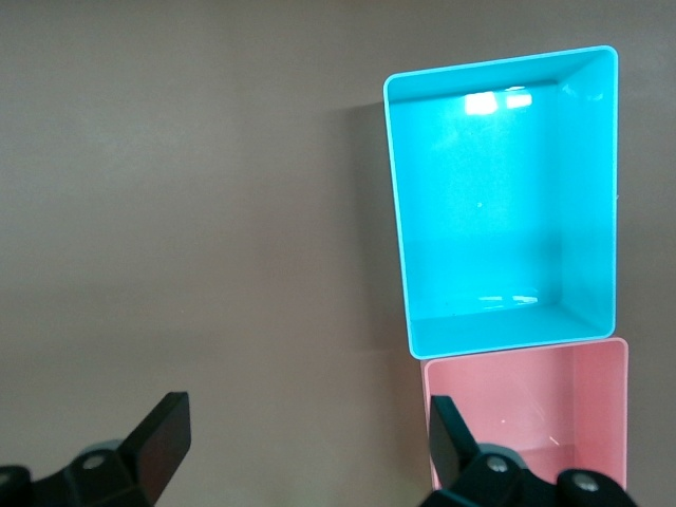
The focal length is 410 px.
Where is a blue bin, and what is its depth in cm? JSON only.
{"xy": [503, 145], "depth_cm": 53.2}
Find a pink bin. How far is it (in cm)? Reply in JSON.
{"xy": [550, 404], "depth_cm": 60.3}
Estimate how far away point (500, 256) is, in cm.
56.1
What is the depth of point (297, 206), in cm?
55.1
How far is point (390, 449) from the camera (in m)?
0.621
